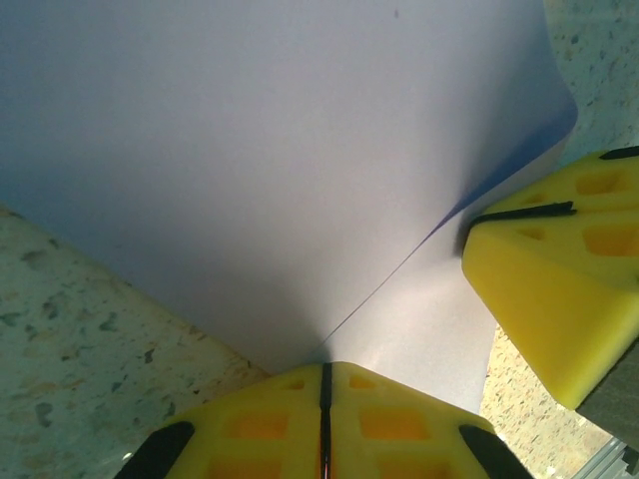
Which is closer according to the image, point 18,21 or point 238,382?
point 18,21

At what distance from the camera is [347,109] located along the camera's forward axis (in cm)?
6.9

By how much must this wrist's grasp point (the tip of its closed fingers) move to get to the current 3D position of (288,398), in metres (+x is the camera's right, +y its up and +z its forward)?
(-0.007, 0.005, -0.022)

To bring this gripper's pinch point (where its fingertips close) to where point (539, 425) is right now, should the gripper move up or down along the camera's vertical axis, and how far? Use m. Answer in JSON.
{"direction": "down", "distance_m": 0.057}

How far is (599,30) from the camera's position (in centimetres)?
9.8

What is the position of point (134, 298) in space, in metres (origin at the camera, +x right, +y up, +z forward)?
(-0.030, -0.010, 0.063)

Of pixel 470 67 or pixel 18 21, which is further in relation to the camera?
pixel 470 67

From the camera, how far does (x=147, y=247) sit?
2.36 inches

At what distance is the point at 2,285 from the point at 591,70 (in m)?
0.136

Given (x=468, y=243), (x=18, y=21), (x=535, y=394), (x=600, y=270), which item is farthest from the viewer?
(x=535, y=394)

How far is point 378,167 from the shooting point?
77 mm

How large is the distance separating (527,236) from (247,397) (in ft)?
0.222

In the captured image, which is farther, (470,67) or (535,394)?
(535,394)

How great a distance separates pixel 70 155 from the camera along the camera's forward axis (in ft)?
0.165

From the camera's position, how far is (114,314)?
0.062 meters

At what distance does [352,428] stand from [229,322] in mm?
29

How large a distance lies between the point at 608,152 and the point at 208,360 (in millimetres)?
106

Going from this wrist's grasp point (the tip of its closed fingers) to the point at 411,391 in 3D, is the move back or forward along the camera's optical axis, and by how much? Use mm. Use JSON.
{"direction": "back", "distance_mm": 20}

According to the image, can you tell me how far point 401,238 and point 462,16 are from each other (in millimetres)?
46

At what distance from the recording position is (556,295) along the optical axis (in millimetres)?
75

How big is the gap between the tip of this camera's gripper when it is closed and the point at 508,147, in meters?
0.073

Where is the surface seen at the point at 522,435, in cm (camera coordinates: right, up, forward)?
(9.6, -9.3, 18.1)

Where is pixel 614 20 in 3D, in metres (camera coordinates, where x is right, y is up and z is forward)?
(0.076, 0.056, 0.100)

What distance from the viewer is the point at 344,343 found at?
0.091 meters

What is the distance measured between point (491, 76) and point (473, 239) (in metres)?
0.036

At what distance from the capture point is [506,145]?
3.74 inches

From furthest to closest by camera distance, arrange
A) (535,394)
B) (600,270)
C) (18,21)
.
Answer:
(535,394) → (600,270) → (18,21)
